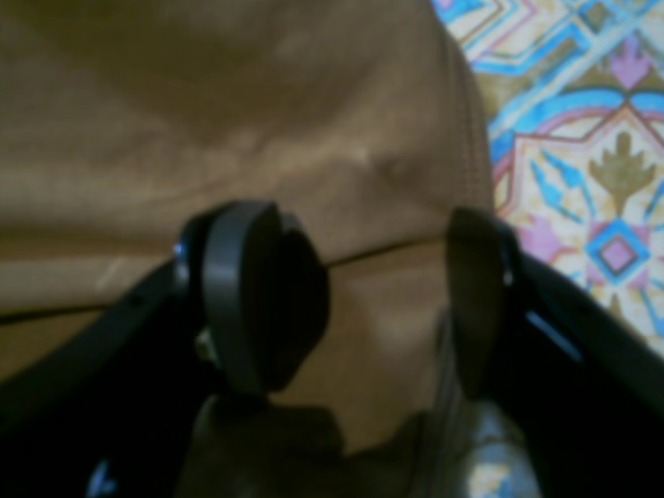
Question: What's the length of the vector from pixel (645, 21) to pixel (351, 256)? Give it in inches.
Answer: I'd say 4.0 inches.

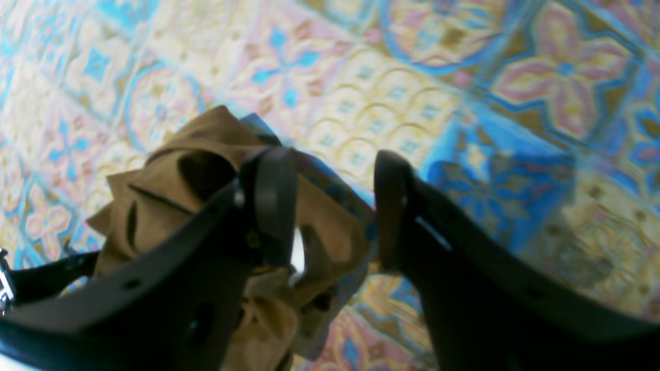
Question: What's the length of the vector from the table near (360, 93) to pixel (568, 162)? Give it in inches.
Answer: I'd say 5.9 inches.

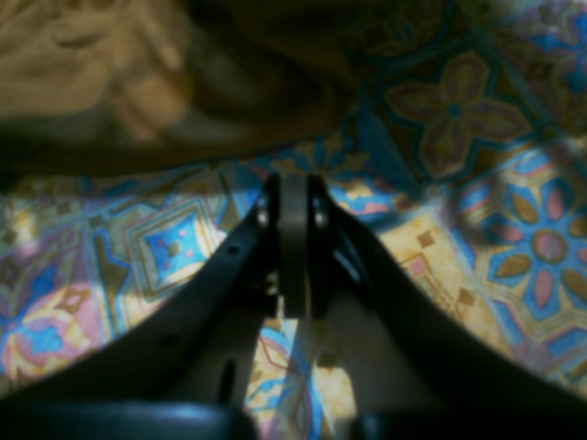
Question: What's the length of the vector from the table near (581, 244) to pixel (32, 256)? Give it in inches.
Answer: I'd say 12.0 inches.

